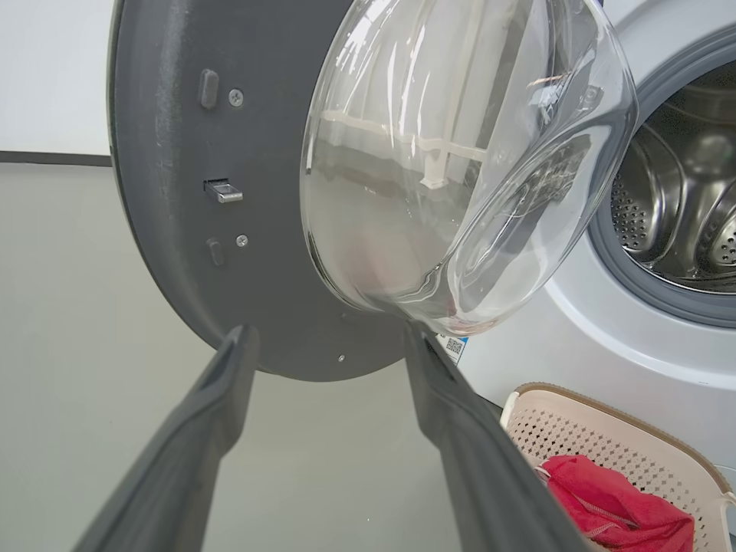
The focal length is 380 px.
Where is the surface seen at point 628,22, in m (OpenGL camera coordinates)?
(0.255, 0.249, -0.364)

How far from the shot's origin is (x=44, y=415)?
19.06 inches

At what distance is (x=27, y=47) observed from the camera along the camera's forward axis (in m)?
0.909

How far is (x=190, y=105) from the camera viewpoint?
0.151 meters

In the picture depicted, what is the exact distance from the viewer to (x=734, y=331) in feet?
1.448

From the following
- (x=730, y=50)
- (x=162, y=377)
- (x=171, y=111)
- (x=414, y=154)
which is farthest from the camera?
(x=162, y=377)

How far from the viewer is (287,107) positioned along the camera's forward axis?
0.583 ft

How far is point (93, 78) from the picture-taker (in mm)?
987

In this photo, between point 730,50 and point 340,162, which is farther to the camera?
point 730,50

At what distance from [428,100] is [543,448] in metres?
0.577

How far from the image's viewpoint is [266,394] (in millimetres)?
593

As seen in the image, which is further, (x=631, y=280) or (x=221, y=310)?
(x=631, y=280)

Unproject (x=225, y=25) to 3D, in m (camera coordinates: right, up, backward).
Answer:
(-0.059, 0.105, -0.147)

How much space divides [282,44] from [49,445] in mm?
584

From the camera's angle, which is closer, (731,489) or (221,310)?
(221,310)

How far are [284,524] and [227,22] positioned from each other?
0.508 metres

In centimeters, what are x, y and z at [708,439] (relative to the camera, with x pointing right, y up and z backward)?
(43.3, -20.9, -49.1)

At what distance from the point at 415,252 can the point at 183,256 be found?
119 millimetres

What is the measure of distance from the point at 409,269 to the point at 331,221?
0.050 meters

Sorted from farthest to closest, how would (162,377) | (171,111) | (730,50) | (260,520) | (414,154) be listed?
1. (162,377)
2. (260,520)
3. (730,50)
4. (414,154)
5. (171,111)

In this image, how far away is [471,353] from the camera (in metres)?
0.633

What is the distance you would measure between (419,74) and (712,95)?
0.649m

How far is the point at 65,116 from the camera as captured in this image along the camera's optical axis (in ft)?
3.341
